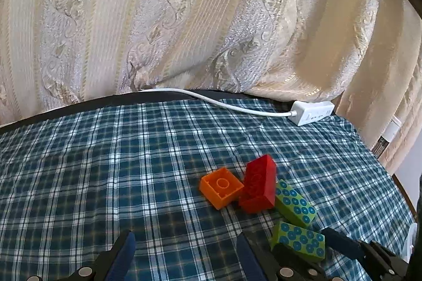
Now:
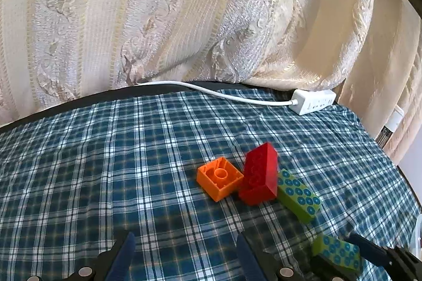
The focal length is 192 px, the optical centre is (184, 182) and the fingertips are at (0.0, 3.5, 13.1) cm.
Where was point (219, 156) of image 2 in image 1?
[221, 166]
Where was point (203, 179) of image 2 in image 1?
[206, 187]
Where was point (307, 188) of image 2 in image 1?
[303, 198]
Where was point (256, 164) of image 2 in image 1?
[256, 174]
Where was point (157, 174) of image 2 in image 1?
[161, 182]
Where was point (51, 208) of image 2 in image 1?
[57, 211]
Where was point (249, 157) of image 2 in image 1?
[249, 167]
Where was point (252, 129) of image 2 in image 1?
[252, 139]
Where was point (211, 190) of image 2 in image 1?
[213, 198]
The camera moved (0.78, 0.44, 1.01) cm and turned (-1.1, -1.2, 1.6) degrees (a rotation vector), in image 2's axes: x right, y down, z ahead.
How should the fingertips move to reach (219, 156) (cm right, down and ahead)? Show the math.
Match in image 1: (221, 166)
Lens distortion: small
Corrected for the turn = (221, 166) rotated by (1.1, 1.2, -1.6) degrees = (225, 161)
Disparity in x = 225 - 219 = 6 px, too small to triangulate
Estimated depth ≈ 21.9 cm
Right of the camera = (x - centre x) · depth / focal length = (219 - 184) · 21.9 / 192 = 4.0 cm
Down from the camera = (y - centre y) · depth / focal length = (156 - 182) · 21.9 / 192 = -3.0 cm
Offset = (right, down, depth) - fingertips = (4.0, -3.0, 21.9) - (0.0, 3.5, 13.1) = (4.0, -6.5, 8.8) cm
Between the fingers? no
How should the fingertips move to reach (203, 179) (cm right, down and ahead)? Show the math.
Match in image 1: (206, 187)
Lens distortion: small
Corrected for the turn = (206, 187) rotated by (1.1, 1.2, -1.6) degrees = (210, 183)
Disparity in x = 210 - 203 = 7 px, too small to triangulate
Estimated depth ≈ 17.5 cm
Right of the camera = (x - centre x) · depth / focal length = (203 - 184) · 17.5 / 192 = 1.7 cm
Down from the camera = (y - centre y) · depth / focal length = (179 - 182) · 17.5 / 192 = -0.3 cm
Offset = (right, down, depth) - fingertips = (1.7, -0.3, 17.5) - (0.0, 3.5, 13.1) = (1.7, -3.8, 4.4) cm
Between the fingers? no
